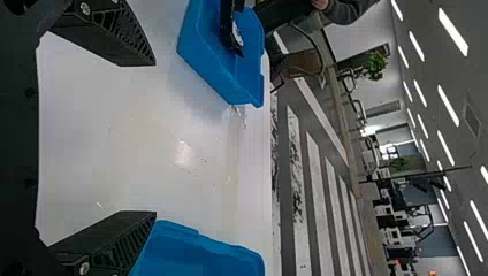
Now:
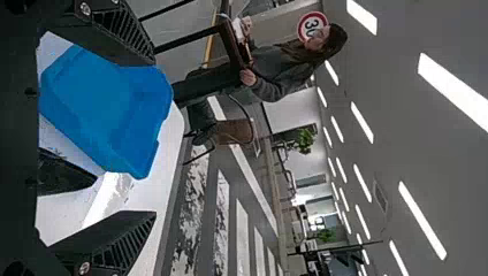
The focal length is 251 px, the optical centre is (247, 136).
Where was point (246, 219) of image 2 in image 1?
[317, 150]
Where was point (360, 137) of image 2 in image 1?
[449, 51]
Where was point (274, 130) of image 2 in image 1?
[338, 58]
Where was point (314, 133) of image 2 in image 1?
[387, 55]
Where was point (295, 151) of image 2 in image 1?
[364, 78]
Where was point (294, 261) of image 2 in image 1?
[366, 188]
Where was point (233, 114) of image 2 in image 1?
[294, 46]
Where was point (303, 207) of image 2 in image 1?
[374, 137]
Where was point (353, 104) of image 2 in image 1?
[442, 11]
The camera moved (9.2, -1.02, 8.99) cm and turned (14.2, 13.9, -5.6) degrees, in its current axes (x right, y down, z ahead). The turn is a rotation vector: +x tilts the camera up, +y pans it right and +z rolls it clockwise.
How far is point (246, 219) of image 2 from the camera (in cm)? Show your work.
Match in image 1: (317, 150)
Lens distortion: small
Corrected for the turn = (317, 150) rotated by (-14.2, -13.9, 5.6) degrees = (251, 217)
Disparity in x = 251 - 246 = 5 px, too small to triangulate
Depth ≈ 421.2 cm
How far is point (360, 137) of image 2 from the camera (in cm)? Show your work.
Match in image 1: (449, 51)
Lens distortion: small
Corrected for the turn = (449, 51) rotated by (-14.2, -13.9, 5.6) degrees = (361, 137)
Disparity in x = 361 - 360 = 1 px, too small to triangulate
Depth ≈ 617.3 cm
